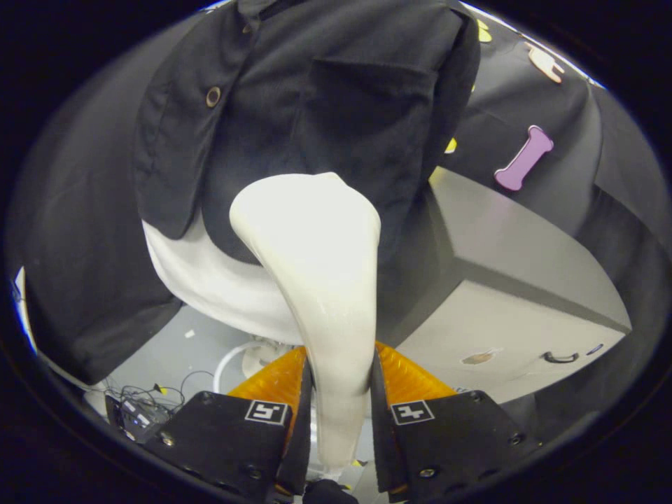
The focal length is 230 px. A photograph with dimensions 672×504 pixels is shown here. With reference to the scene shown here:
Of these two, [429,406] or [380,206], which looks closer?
[429,406]

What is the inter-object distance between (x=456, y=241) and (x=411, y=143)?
0.097 meters

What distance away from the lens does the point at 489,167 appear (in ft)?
1.758

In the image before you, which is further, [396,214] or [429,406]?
[396,214]

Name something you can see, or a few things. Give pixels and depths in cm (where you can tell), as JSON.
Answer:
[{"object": "white hose", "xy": [219, 371]}, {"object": "round metal button", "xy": [213, 96]}, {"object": "black jacket", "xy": [325, 91], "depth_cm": 13.2}, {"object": "white garment", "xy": [206, 280], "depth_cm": 28.6}, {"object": "cream garment steamer", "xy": [318, 266], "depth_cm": 12.6}, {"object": "grey box-shaped cabinet", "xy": [521, 280], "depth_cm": 12.2}]

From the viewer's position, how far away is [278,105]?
5.70 inches

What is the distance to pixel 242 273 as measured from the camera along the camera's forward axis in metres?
0.266

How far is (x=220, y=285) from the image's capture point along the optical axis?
0.284 m

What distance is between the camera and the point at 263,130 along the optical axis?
16.1 cm

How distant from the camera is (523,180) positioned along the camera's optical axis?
542 millimetres

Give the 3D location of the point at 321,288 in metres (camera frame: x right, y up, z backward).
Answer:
(-0.008, -0.022, -0.123)

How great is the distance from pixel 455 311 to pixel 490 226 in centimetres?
10.6

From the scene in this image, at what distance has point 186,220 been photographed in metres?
0.217

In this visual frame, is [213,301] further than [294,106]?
Yes

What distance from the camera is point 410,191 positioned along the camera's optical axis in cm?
19.3

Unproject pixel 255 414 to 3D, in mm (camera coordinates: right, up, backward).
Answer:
(-29, -65, -57)

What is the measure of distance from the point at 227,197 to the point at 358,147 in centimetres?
13.3

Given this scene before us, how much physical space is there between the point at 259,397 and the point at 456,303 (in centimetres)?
14.2
